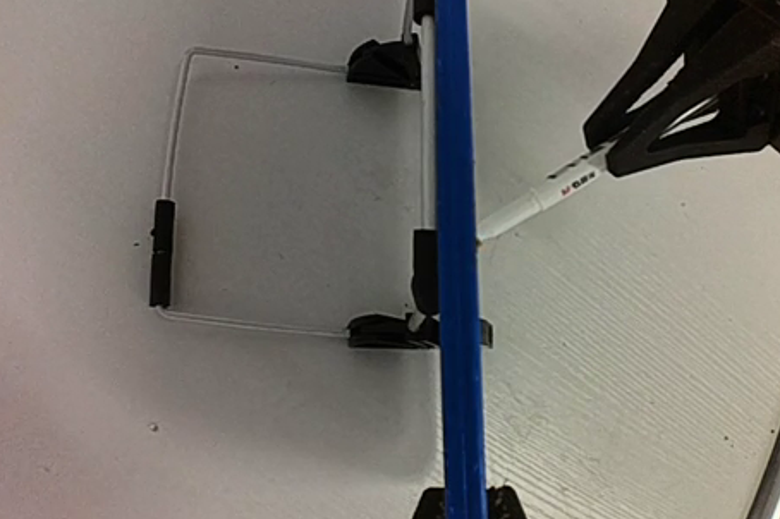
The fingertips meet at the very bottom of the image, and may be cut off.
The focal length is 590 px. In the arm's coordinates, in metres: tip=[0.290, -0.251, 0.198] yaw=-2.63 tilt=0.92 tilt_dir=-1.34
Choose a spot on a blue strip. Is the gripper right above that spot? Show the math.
Blue strip: at (461, 330)
Going straight down, the gripper lands at: (341, 471)
Offset right in the image ≈ -0.010 m (as if seen from straight overhead; perspective puts the point's pixel right of the landing spot)
Offset up in the image ≈ 0.026 m
Image right, in the arm's axes = (cos(yaw), sin(yaw)) = (cos(-2.63), sin(-2.63)) = (-0.872, -0.490)
Image up, in the arm's axes = (-sin(yaw), cos(yaw)) = (0.490, -0.872)
Move = offset right × image right + offset up × image up = -0.010 × (-0.872, -0.490) + 0.026 × (0.490, -0.872) = (0.021, -0.018) m
Goal = tip + move = (0.290, -0.251) + (0.021, -0.018) = (0.311, -0.269) m
Distance to move = √(0.021² + (-0.018)²) = 0.028 m
Lined up (within 0.02 m)? 0.028 ≥ 0.02, so no
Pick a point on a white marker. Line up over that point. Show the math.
White marker: at (583, 172)
Going straight down, the gripper lands at: (341, 471)
Offset right in the image ≈ 0.068 m
Offset up in the image ≈ 0.111 m
Image right, in the arm's axes = (cos(yaw), sin(yaw)) = (cos(-2.63), sin(-2.63)) = (-0.872, -0.490)
Image up, in the arm's axes = (-sin(yaw), cos(yaw)) = (0.490, -0.872)
Move = offset right × image right + offset up × image up = 0.068 × (-0.872, -0.490) + 0.111 × (0.490, -0.872) = (-0.005, -0.130) m
Goal = tip + move = (0.290, -0.251) + (-0.005, -0.130) = (0.285, -0.381) m
Distance to move = √((-0.005)² + (-0.130)²) = 0.130 m
Already lined up (within 0.02 m)? 0.130 ≥ 0.02, so no
